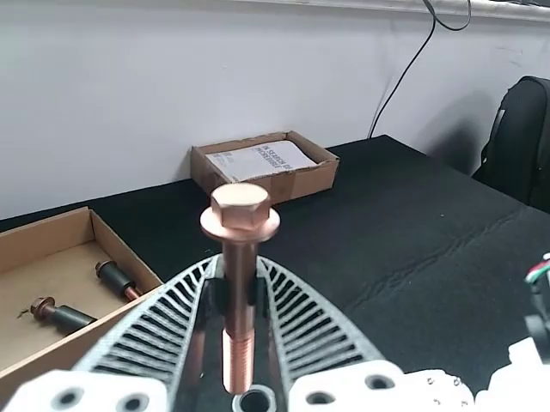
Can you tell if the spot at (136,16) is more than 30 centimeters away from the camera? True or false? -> true
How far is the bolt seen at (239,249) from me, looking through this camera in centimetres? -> 11.5 centimeters
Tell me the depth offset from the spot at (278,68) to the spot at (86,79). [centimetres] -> -16.3 centimeters
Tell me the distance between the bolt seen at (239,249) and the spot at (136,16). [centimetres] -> 39.4 centimeters
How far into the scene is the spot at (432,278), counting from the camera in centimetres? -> 49.8 centimeters
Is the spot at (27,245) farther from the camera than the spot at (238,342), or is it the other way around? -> the spot at (27,245)
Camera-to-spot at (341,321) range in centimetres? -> 9.5 centimeters
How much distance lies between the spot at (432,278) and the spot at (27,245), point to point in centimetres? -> 46.3 centimeters
